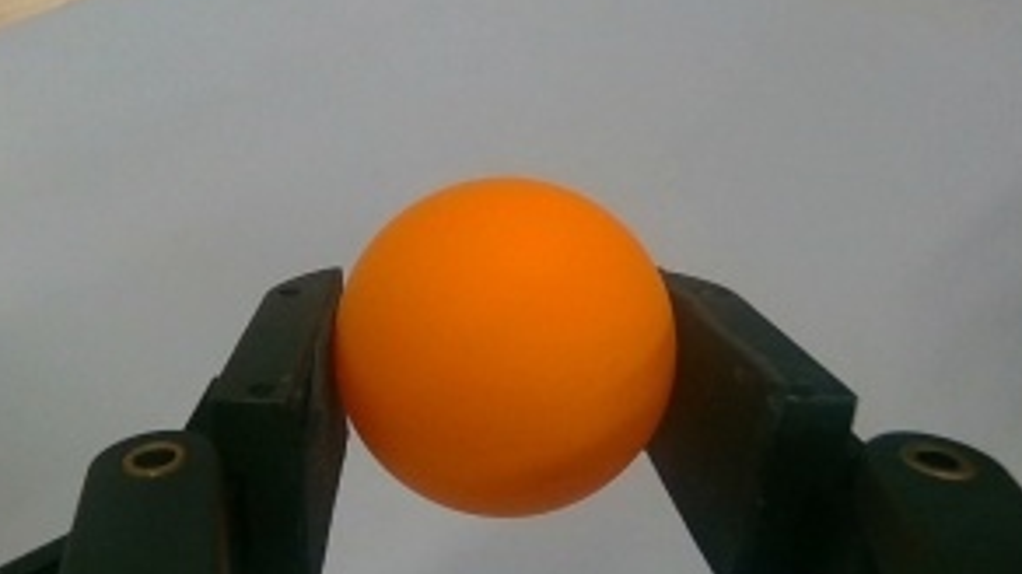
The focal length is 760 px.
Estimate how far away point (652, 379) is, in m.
0.087
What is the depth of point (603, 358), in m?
0.083
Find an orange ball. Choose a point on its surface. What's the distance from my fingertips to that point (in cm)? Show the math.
Where the fingertips would meet: pixel (484, 335), depth: about 11.2 cm
Orange ball: pixel (505, 313), depth: about 8.2 cm
Ahead = object depth - fingertip depth = 8.2 - 11.2 = -3.0 cm
Right of the fingertips: about 0.0 cm
Down from the fingertips: about -0.3 cm
Straight-line distance = sqrt(ahead^2 + right^2 + down^2) = sqrt((-3.0)^2 + 0.0^2 + (-0.3)^2) = 3.0 cm
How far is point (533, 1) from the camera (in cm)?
33.3
